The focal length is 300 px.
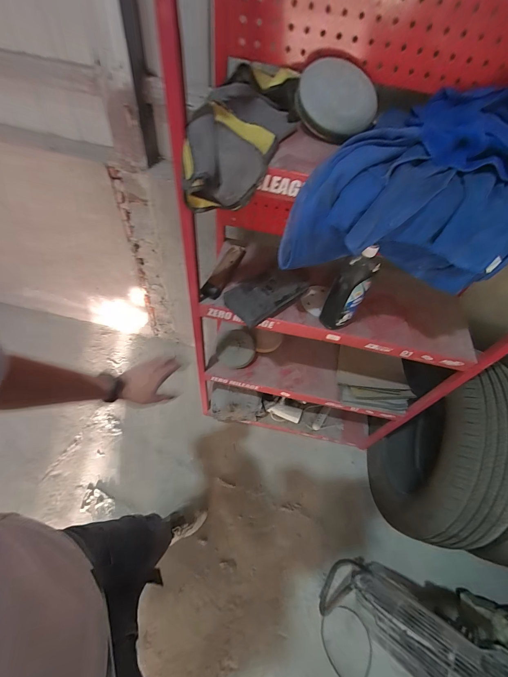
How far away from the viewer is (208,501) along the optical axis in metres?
1.18

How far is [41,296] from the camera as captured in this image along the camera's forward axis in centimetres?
143.5

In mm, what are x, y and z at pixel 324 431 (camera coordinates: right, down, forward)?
(321, 425, 1354)

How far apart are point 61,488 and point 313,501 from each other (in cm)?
100.6

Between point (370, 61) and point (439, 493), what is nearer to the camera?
point (370, 61)

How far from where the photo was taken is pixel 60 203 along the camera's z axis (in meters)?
1.03

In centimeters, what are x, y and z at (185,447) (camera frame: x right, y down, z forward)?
(-30.2, 48.0, 130.5)

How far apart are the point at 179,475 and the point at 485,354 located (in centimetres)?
115.1

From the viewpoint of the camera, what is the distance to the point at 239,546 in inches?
44.33

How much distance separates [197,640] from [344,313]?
1.15 m

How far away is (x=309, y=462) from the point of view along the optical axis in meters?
1.31

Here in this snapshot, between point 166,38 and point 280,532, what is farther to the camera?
point 280,532

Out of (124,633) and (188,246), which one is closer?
(124,633)

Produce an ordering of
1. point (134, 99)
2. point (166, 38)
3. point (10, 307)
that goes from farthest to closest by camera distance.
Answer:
1. point (10, 307)
2. point (134, 99)
3. point (166, 38)

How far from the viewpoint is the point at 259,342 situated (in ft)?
3.62

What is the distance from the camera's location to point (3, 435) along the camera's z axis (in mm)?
1211

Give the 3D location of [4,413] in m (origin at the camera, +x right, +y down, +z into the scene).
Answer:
(-1.042, 0.311, 1.234)

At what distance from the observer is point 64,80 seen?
2.496ft

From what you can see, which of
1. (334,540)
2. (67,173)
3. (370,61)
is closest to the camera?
(370,61)

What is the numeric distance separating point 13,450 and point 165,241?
1.04 meters

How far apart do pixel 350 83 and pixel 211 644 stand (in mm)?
1555

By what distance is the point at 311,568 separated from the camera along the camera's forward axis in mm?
1088

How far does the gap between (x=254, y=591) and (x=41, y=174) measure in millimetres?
1582
